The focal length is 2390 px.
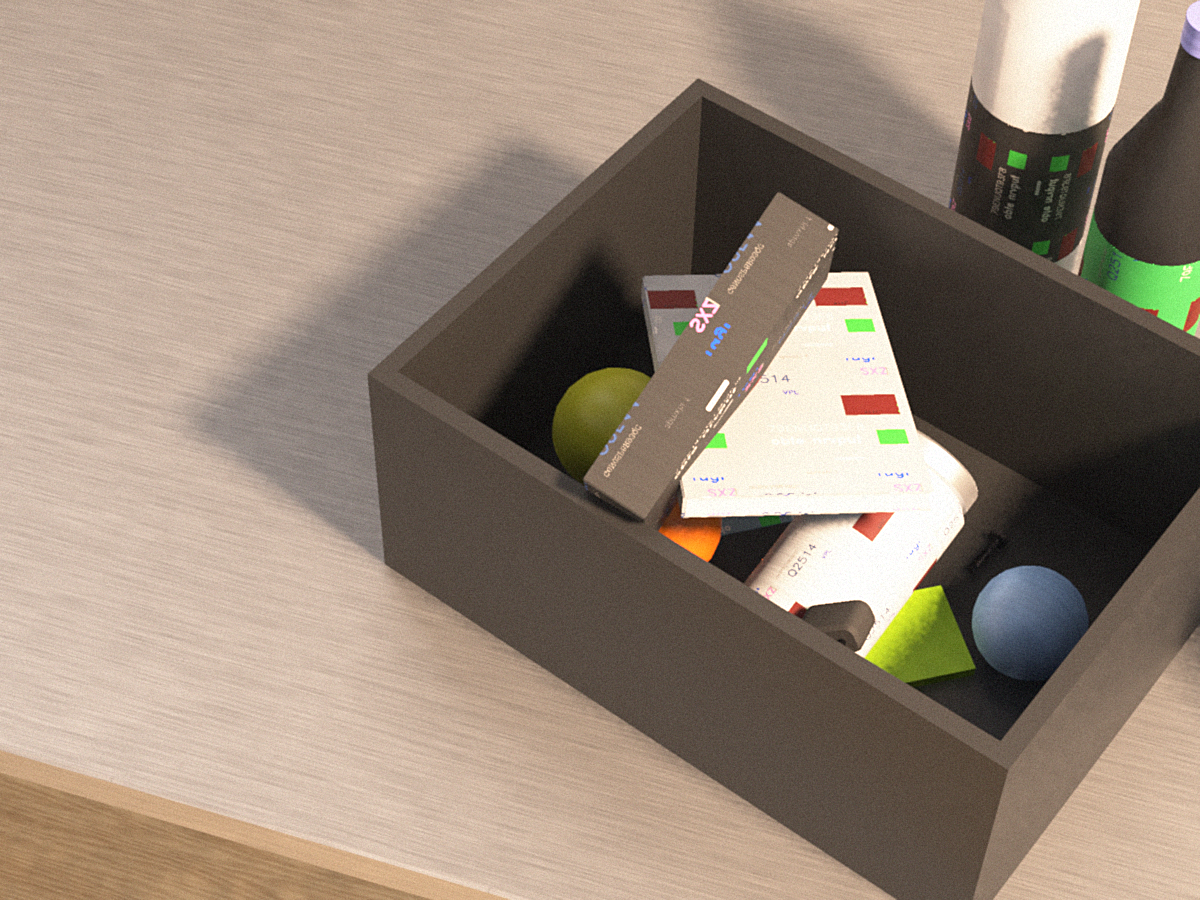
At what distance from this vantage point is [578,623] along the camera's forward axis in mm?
1305

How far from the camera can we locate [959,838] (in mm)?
1194

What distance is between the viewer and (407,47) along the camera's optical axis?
1701mm

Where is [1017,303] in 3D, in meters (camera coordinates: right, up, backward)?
(0.237, 0.083, -1.361)

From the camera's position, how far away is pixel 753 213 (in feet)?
4.793

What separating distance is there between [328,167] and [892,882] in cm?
64.7

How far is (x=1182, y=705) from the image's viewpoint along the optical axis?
4.446ft

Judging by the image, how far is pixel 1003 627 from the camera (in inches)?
52.02

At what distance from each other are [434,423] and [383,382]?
1.44 inches

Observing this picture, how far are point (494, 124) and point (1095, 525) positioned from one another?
0.507m

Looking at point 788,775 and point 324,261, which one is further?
point 324,261

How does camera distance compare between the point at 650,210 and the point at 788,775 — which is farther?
the point at 650,210

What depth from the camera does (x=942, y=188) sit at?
1.618 meters

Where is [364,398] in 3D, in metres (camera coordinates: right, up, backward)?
(-0.147, 0.032, -1.492)

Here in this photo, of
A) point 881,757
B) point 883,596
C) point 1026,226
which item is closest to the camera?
point 881,757

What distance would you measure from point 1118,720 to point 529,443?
0.391m

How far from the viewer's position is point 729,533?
1424 mm
